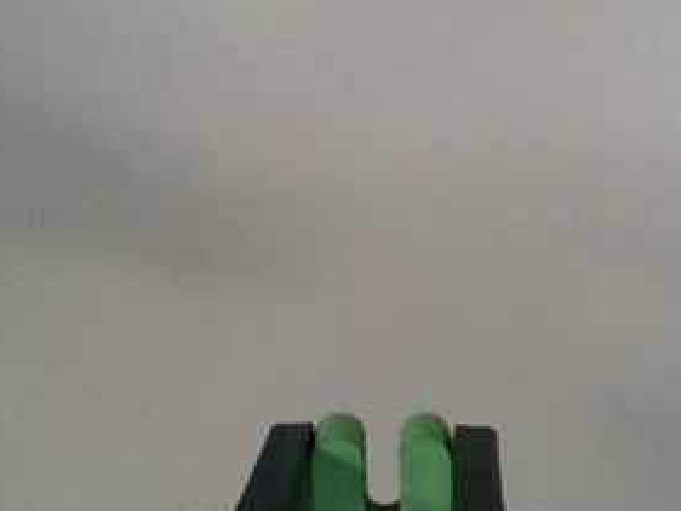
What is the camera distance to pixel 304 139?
0.27 meters

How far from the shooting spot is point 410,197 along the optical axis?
0.27 m

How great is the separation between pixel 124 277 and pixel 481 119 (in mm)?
116

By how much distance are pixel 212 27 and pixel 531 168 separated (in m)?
0.10

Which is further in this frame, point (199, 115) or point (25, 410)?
point (25, 410)

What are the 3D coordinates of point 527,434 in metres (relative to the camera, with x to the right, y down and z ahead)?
(0.057, 0.054, 0.289)

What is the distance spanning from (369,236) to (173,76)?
0.07 metres

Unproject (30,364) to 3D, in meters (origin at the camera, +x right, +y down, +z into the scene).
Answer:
(-0.093, 0.032, 0.301)

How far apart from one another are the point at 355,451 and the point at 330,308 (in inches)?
5.23

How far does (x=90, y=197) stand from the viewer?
28.3 centimetres

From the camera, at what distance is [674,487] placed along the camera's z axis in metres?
0.29

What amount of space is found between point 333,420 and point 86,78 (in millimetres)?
157

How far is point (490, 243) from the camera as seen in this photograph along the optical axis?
0.27 m

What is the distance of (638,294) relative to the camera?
0.27m

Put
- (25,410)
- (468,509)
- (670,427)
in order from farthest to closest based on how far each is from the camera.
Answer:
(25,410) > (670,427) > (468,509)

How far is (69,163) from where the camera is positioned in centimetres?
28.1

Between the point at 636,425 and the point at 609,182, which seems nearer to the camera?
the point at 609,182

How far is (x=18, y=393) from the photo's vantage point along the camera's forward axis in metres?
0.30

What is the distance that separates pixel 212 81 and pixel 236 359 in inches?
3.32

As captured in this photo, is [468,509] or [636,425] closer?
[468,509]

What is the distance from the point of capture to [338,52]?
26.2 cm

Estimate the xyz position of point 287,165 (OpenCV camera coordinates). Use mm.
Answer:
(-15, -26, 273)

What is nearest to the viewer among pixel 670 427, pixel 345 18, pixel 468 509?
pixel 468 509
